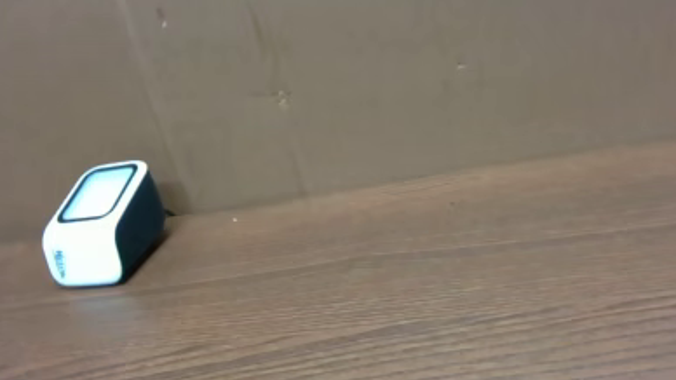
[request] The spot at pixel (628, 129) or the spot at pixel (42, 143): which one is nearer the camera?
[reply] the spot at pixel (628, 129)
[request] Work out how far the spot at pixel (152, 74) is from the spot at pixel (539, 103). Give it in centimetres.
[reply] around 41.8 centimeters
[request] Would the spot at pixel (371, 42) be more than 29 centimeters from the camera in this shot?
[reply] yes
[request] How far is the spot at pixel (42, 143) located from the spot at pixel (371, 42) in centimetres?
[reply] around 42.2 centimeters
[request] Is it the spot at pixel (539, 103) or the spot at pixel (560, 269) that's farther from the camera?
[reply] the spot at pixel (539, 103)
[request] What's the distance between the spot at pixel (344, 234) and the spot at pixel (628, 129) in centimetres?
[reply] around 31.4 centimeters
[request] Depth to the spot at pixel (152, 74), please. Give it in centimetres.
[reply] around 63.2 centimeters
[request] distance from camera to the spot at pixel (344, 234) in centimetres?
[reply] around 55.7 centimeters
